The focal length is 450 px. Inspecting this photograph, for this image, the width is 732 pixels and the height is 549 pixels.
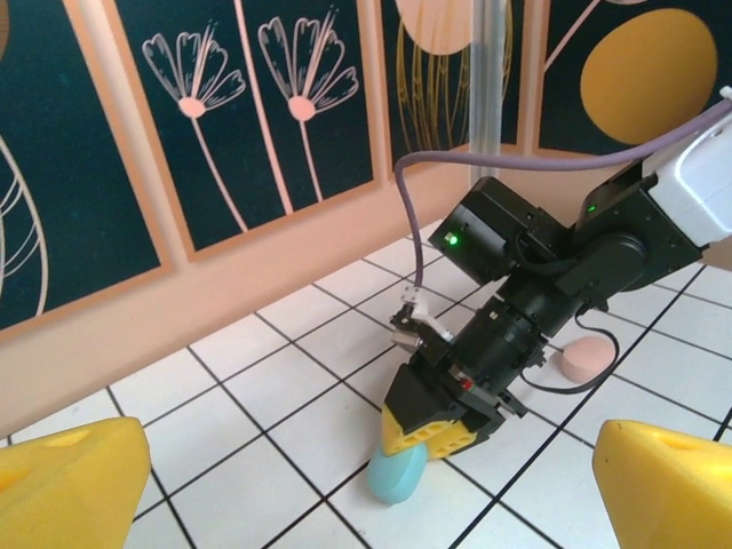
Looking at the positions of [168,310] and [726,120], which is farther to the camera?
[168,310]

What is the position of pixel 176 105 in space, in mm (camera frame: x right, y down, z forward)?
(-206, -189, 496)

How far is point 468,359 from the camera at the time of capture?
0.338 metres

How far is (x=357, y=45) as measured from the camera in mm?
628

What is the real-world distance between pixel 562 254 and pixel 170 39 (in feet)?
1.450

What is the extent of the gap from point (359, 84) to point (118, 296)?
430mm

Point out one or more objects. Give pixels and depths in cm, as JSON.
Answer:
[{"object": "pink case", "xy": [585, 359], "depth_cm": 45.9}]

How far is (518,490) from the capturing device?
368 millimetres

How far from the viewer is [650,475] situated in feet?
0.242

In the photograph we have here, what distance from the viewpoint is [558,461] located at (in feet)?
1.266

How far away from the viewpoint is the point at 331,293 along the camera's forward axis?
25.91 inches

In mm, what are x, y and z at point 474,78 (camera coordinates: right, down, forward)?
(199, -358, 811)

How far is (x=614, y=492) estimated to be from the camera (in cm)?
8.4

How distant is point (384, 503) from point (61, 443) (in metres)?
0.341

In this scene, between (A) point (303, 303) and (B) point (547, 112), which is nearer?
(A) point (303, 303)

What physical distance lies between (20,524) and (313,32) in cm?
62.3

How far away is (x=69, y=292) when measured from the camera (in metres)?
0.481

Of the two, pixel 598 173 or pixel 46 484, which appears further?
pixel 598 173
